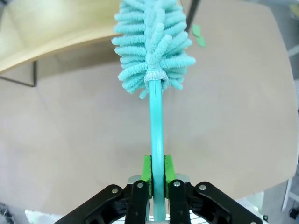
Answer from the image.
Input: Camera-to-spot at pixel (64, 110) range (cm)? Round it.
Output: ~40 centimetres.
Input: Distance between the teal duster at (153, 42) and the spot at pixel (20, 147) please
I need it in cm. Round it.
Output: ~51 centimetres.
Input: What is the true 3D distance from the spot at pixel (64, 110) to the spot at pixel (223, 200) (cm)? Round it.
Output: ~42 centimetres.
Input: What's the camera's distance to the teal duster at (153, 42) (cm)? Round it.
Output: ~13 centimetres.
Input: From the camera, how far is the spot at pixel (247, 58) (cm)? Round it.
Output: ~40 centimetres.
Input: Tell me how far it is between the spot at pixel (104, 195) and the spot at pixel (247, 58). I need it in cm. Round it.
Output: ~48 centimetres.
